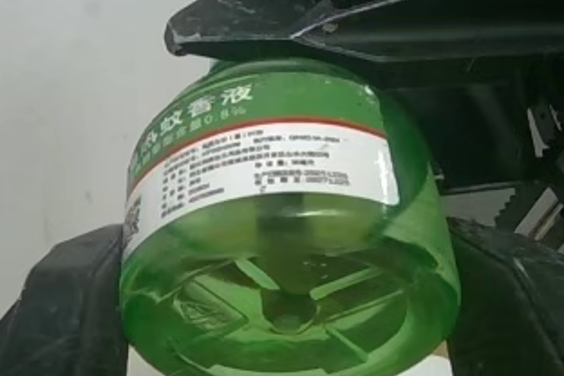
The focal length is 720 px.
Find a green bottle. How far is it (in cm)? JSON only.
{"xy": [290, 272], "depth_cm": 8.2}
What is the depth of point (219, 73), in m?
0.09
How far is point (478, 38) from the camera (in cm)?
9.1
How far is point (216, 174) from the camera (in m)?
0.08
